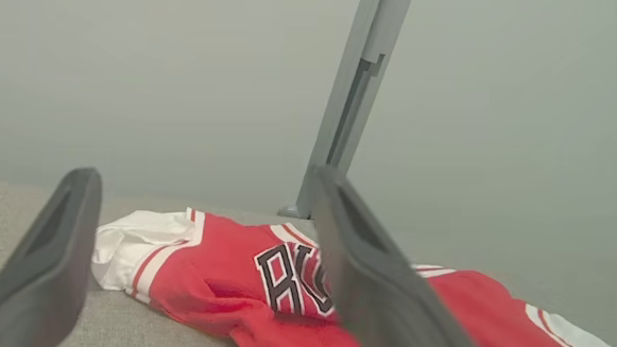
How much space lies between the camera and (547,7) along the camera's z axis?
0.808 meters

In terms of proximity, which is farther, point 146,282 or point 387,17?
point 387,17

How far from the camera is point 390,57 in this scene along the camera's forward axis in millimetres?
776

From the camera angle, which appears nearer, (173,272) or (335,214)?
(335,214)

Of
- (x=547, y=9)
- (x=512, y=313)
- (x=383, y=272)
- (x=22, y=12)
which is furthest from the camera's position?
(x=547, y=9)

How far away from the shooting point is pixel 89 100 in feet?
2.156

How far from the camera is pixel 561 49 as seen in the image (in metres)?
0.845

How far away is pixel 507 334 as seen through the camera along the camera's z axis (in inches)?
13.35

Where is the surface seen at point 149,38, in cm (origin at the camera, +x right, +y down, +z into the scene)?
(-20.5, -17.5, 64.7)

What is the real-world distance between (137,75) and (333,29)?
275mm

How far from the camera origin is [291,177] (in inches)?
31.78

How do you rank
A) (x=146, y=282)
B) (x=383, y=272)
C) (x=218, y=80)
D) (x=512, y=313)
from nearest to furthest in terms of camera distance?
(x=383, y=272), (x=146, y=282), (x=512, y=313), (x=218, y=80)

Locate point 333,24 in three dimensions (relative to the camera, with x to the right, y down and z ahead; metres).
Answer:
(0.033, -0.203, 0.722)

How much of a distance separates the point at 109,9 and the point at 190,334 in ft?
1.526

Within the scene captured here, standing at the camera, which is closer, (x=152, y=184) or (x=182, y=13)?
(x=182, y=13)

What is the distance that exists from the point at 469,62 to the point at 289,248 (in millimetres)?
567

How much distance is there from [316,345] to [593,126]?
767 mm

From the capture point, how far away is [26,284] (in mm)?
69

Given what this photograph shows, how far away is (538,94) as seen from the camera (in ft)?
2.855

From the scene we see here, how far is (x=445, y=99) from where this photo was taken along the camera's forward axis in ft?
2.724

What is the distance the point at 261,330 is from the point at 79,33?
489 millimetres

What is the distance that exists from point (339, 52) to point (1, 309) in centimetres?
70.8

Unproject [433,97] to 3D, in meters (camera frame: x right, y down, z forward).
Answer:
(0.183, -0.115, 0.823)
